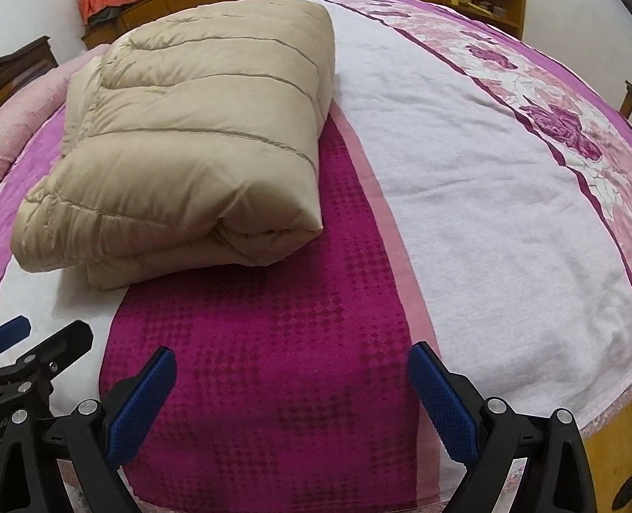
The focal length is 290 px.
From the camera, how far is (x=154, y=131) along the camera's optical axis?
12.4cm

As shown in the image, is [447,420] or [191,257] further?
[191,257]

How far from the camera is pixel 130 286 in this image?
6.50 inches

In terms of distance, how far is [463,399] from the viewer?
72 millimetres

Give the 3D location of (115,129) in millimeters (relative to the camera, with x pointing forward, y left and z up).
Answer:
(132, 122, 82)

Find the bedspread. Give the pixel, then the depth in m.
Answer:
[472,196], 0.176 m

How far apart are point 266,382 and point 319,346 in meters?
0.030

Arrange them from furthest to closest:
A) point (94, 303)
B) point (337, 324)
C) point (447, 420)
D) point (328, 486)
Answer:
point (94, 303), point (337, 324), point (328, 486), point (447, 420)

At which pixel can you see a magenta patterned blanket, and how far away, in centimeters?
(268, 354), 12.9 centimeters

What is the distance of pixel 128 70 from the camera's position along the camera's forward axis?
157 mm

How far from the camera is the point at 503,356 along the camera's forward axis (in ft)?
0.374

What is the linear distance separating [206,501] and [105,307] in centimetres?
14.7

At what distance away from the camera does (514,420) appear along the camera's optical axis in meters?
0.056

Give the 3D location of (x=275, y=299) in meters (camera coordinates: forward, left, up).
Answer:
(0.147, 0.021, -0.022)

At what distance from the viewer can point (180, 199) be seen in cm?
11.8

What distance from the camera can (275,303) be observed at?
0.478ft

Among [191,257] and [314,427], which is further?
[191,257]

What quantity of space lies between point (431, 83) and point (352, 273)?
0.885 feet

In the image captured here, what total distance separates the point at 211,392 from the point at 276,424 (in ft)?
0.115
